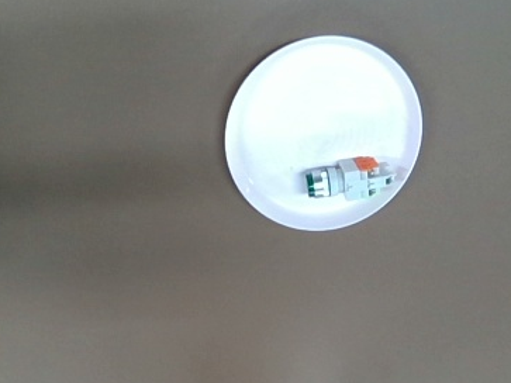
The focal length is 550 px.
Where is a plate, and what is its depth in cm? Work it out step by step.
Pixel: (330, 100)
Edge pixels: (225, 133), (421, 133)
Span in pixels = 421 - 225 = 196 px
True span ≈ 18.5 cm
Distance from the camera = focal length × true span / span in pixels = 550 × 18.5 / 196 = 51.9 cm
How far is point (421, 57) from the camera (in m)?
0.492
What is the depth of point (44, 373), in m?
0.652
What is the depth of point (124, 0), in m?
0.460
